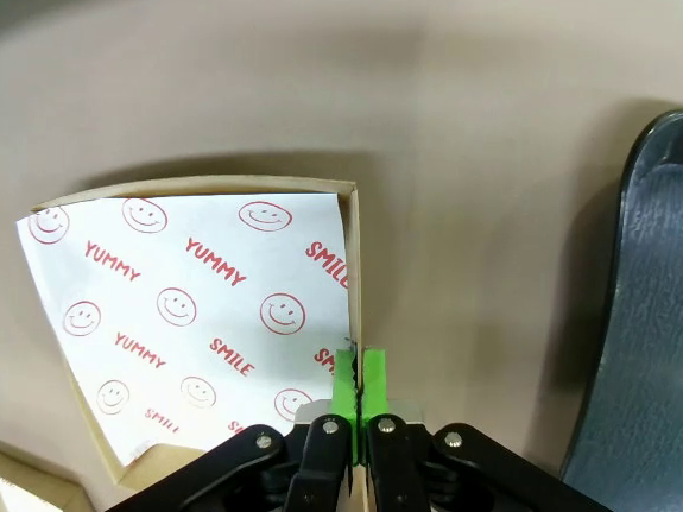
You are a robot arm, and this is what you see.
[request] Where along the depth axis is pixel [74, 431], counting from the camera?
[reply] 0.204 m
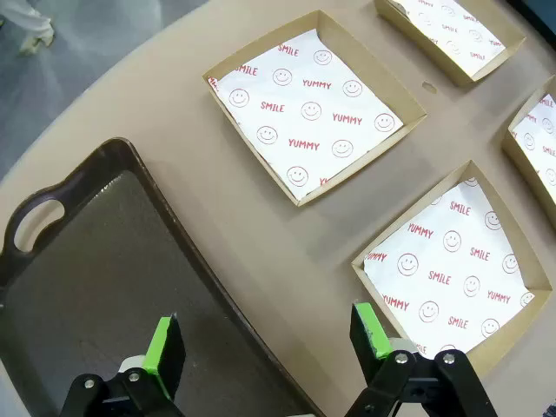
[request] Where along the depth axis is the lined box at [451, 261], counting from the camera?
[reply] 0.234 m
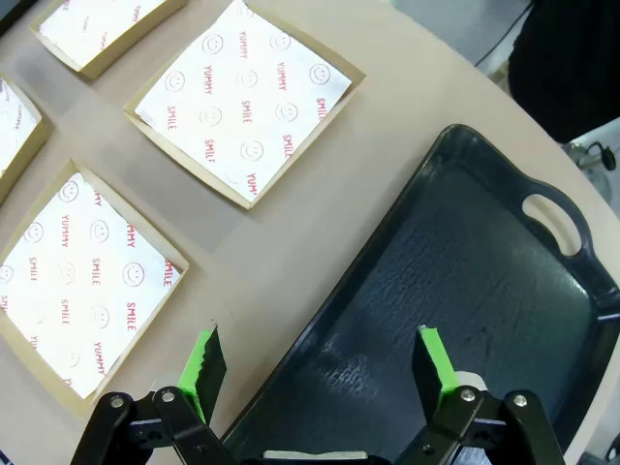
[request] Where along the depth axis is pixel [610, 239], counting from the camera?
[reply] 0.294 m
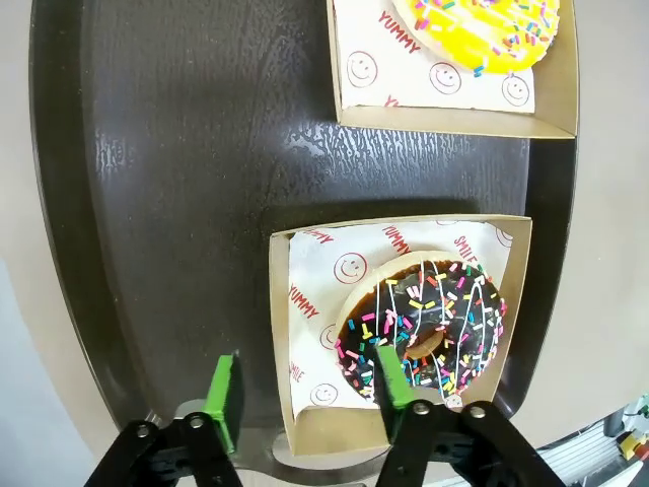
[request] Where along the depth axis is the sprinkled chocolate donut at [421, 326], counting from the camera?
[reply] 0.169 m
